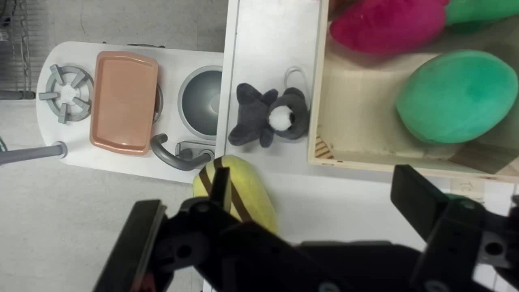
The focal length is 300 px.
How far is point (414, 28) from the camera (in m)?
0.187
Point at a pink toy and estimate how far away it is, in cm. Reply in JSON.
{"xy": [382, 26], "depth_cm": 18.9}
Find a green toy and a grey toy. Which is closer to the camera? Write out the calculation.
Green toy: pixel (456, 98), depth ≈ 17.6 cm
Grey toy: pixel (273, 114), depth ≈ 22.1 cm
Compare the depths: 17.6 < 22.1
Closer to the camera: green toy
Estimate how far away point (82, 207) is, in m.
1.233
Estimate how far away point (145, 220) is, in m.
0.104
